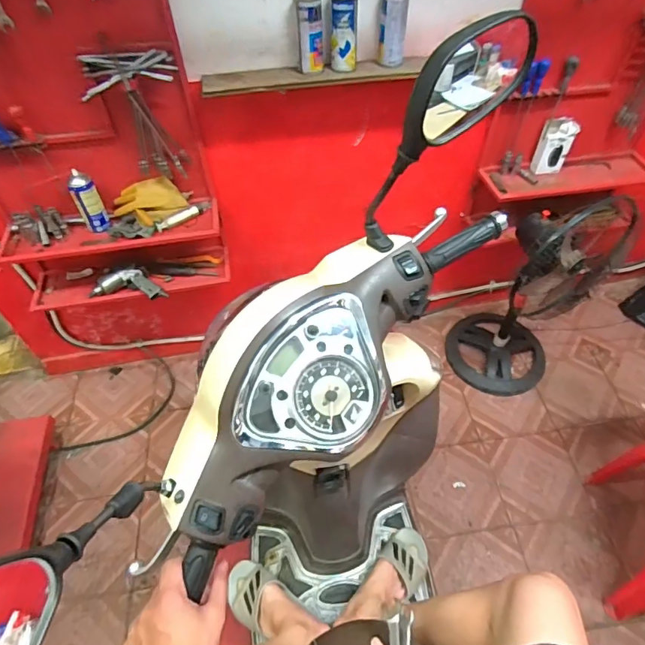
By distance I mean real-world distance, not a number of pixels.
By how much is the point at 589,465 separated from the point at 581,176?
3.354 ft

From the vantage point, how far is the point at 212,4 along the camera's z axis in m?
1.097

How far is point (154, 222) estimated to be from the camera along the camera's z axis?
1.342 m

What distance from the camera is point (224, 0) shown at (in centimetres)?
109.6

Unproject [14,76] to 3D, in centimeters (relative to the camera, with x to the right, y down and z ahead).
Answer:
(-70.1, -56.0, 107.9)

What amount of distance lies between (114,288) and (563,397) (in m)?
1.673

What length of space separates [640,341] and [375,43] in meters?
1.654

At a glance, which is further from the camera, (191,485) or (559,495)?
(559,495)

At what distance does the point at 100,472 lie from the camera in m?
1.603

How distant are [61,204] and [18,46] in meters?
0.394

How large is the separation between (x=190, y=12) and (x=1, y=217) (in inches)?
30.77

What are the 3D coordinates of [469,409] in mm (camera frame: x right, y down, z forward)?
(556, 328, 1743)

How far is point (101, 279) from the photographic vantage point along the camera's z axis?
144.4cm

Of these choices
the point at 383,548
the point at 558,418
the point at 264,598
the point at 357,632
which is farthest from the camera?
the point at 558,418

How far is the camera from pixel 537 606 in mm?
600

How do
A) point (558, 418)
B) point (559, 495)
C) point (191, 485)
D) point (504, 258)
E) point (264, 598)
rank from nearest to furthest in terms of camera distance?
point (191, 485) < point (264, 598) < point (559, 495) < point (558, 418) < point (504, 258)

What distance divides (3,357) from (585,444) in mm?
2274

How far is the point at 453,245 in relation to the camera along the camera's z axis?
0.601 m

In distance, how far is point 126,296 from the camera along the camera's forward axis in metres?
1.466

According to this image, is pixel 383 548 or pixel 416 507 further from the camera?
pixel 416 507

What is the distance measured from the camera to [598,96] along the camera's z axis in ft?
4.829

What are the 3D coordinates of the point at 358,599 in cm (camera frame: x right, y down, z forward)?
(7.4, 56.2, 94.8)
